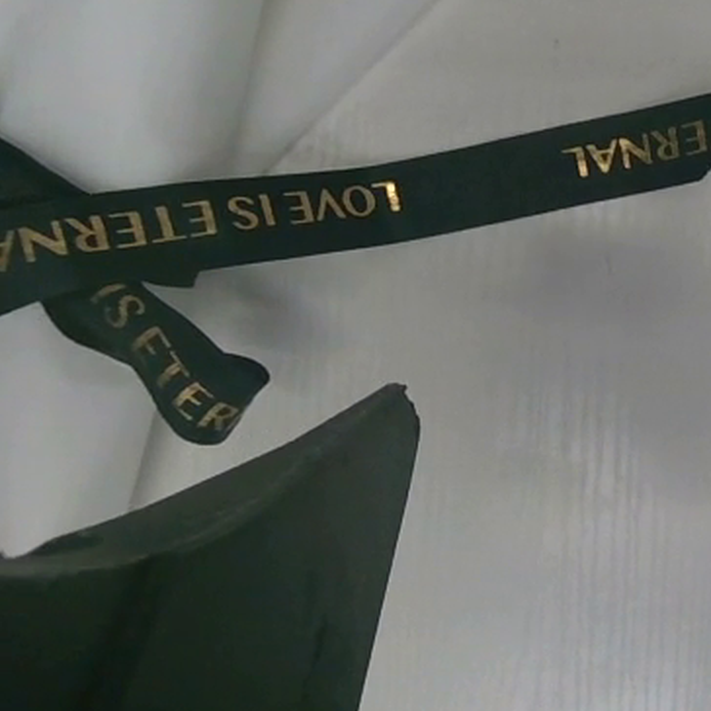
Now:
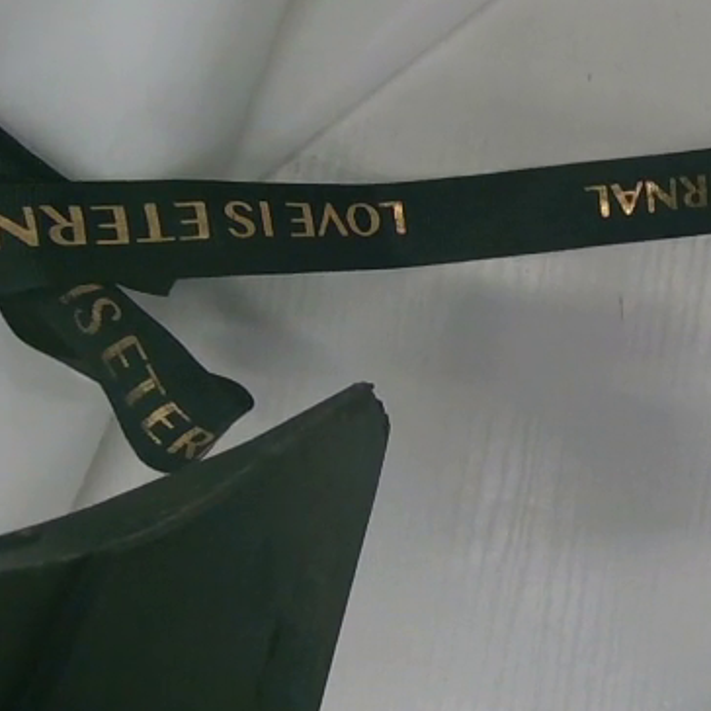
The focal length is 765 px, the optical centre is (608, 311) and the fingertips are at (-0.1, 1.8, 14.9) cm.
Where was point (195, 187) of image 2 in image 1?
[200, 187]
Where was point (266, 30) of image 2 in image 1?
[251, 33]
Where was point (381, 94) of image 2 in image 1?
[364, 82]
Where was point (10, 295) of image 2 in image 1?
[49, 299]
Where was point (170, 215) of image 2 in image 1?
[180, 216]
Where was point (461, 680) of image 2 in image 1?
[494, 614]
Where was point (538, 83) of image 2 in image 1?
[508, 54]
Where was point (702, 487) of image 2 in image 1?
[700, 427]
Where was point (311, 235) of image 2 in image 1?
[311, 220]
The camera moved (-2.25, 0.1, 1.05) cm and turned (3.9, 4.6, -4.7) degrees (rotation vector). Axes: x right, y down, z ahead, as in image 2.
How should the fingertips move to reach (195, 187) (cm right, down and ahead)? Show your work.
Same point in image 1: (200, 187)
Lens distortion: small
Corrected for the turn = (200, 187) rotated by (-3.9, -4.6, 4.7) degrees = (132, 199)
Parallax in x = 132 - 195 = -63 px
Pixels from centre = 132 - 608 = -476 px
Depth = (focal length × move right - pixels from centre × move ahead) / parallax = (765 × (-2.25) - (-476) × 1.05) / (-63) = (-1721.25 - (-499.8)) / (-63) = -1221.45 / (-63) = 19.4 cm
Right of the camera = (x - centre x) × depth / focal length = (195 - 608) × 19.4 / 765 = -10.5 cm
Down from the camera = (y - centre y) × depth / focal length = (187 - 311) × 19.4 / 765 = -3.1 cm
Offset = (right, down, depth) - fingertips = (-10.5, -3.1, 19.4) - (-0.1, 1.8, 14.9) = (-10.4, -4.9, 4.5) cm
Would closing now pinch that exact spot? no
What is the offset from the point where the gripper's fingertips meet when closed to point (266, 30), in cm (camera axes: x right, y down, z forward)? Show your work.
Same point in image 1: (251, 33)
Lens distortion: small
Corrected for the turn = (251, 33) rotated by (-3.9, -4.6, 4.7) degrees = (206, 50)
Parallax in x = 206 - 266 = -60 px
Pixels from centre = 206 - 608 = -402 px
Depth = (focal length × move right - pixels from centre × move ahead) / parallax = (765 × (-2.25) - (-402) × 1.05) / (-60) = (-1721.25 - (-422.1)) / (-60) = -1299.15 / (-60) = 21.7 cm
Right of the camera ≈ -9.8 cm
Down from the camera ≈ -8.1 cm
Offset = (right, down, depth) - fingertips = (-9.8, -8.1, 21.7) - (-0.1, 1.8, 14.9) = (-9.7, -9.9, 6.8) cm
Would closing now pinch that exact spot? no
